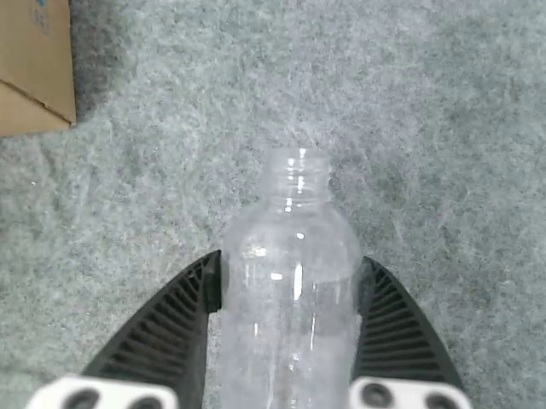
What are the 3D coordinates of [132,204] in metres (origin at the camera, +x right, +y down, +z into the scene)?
(-0.069, 0.000, 0.179)

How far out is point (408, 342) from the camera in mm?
94

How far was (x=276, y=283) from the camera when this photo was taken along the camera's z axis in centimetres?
12.7

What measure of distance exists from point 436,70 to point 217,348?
0.529ft

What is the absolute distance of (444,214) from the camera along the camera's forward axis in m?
0.176

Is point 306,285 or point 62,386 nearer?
point 62,386

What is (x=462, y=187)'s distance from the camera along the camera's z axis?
17.7 cm

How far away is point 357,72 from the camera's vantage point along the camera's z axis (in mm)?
184

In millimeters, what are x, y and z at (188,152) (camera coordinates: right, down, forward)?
(-44, -25, 181)

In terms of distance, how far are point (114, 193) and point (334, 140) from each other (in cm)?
10.6

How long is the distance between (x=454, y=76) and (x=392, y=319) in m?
0.133

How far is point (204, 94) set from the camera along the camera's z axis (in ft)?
0.604

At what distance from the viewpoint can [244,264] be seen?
0.127 meters

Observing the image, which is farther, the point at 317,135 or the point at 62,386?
the point at 317,135

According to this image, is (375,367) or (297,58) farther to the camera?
(297,58)

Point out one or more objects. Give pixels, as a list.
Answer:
- clear bottle [294,248]

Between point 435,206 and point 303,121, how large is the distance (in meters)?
0.073

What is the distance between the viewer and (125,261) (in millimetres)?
176
